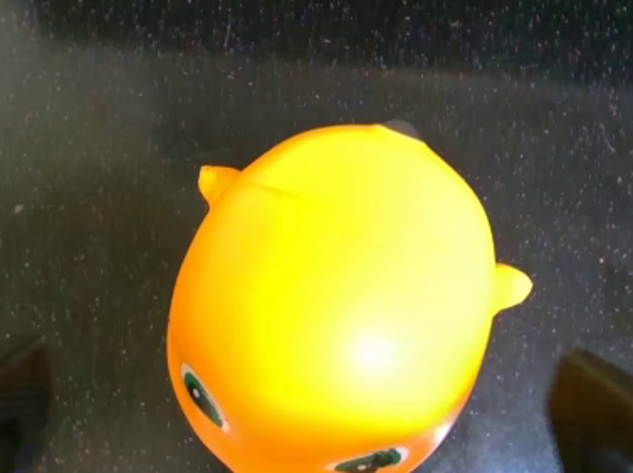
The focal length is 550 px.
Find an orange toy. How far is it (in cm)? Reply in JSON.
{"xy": [333, 309], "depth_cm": 8.1}
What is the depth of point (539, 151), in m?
0.224
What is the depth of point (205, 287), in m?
0.088
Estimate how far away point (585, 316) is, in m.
0.206
